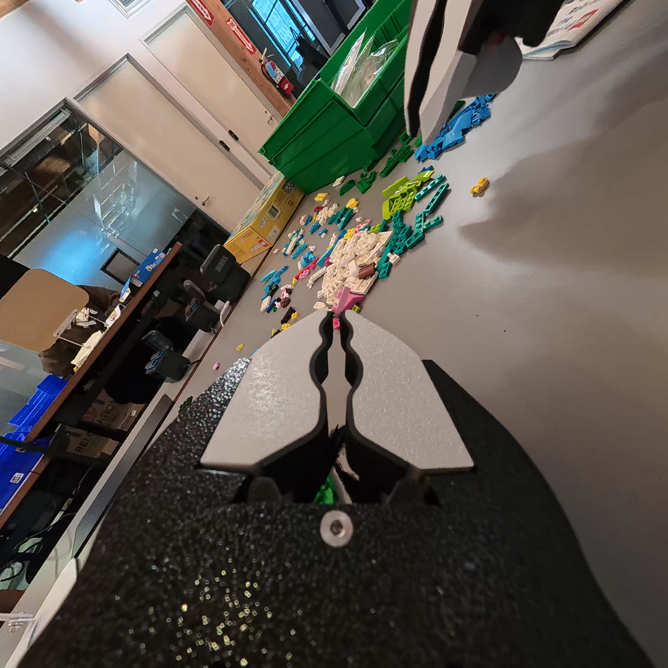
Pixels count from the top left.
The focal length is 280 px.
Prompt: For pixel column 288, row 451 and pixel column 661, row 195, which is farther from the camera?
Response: pixel column 661, row 195

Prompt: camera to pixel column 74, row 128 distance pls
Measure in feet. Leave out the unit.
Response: 9.9

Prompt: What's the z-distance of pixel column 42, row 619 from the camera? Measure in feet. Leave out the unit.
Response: 1.2

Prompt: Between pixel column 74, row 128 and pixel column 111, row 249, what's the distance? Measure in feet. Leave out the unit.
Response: 4.2

